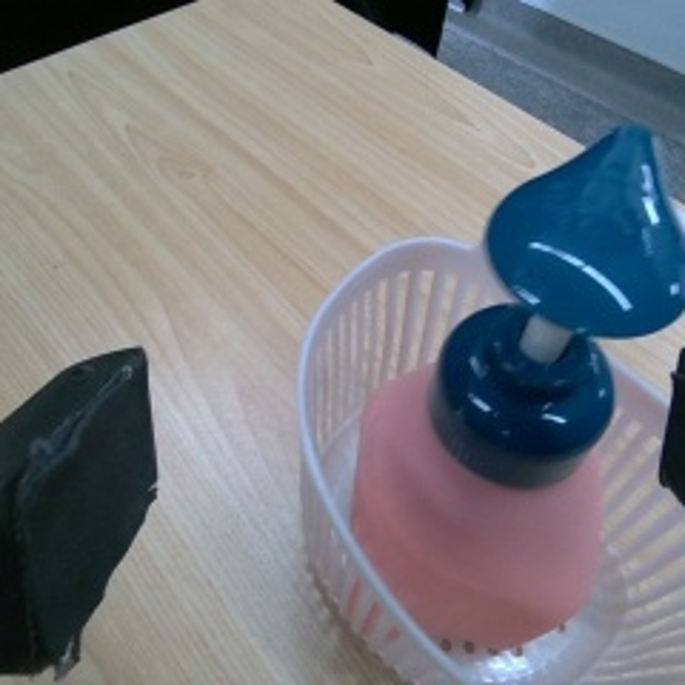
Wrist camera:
**Question:** How wide is the glossy blue pump cap near (586, 249), for grasping purposes?
**Answer:** 1 in.

**Question:** Which one is closer up, the white plastic basket or the bottle?
**Answer:** The bottle.

**Question:** For the log: distance between the glossy blue pump cap near (586, 249) and the bottle near (478, 478)?
**Answer:** 2 in.

